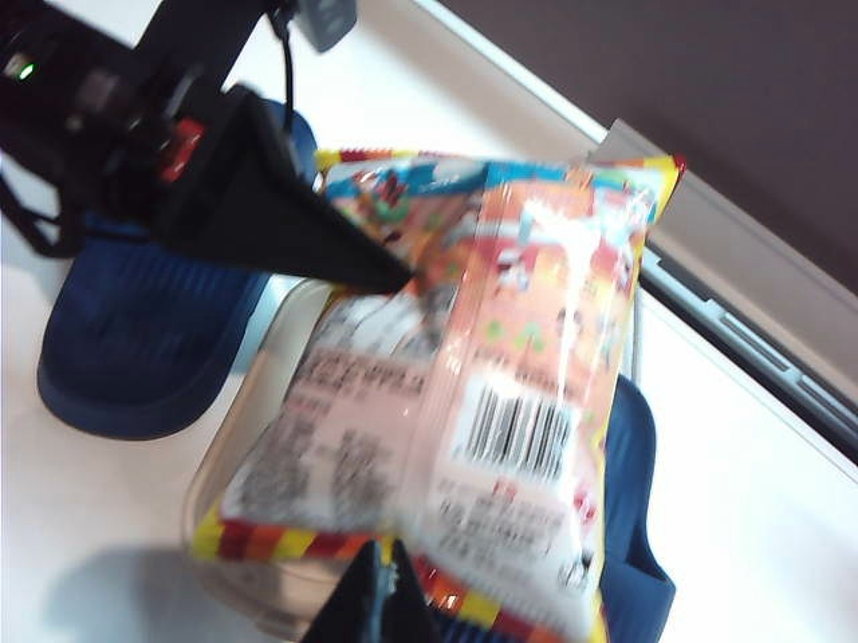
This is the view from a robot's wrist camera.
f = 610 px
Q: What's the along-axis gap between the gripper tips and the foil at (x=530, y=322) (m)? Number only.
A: 0.099
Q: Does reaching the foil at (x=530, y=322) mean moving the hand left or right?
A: right
